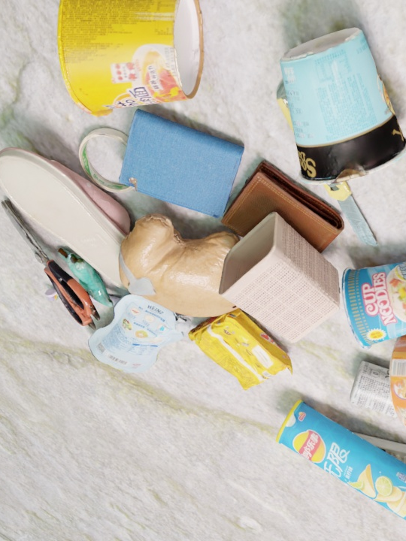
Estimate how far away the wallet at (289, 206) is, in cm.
81.0
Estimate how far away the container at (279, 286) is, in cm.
78.0
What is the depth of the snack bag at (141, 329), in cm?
102.3
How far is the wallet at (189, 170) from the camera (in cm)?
80.5
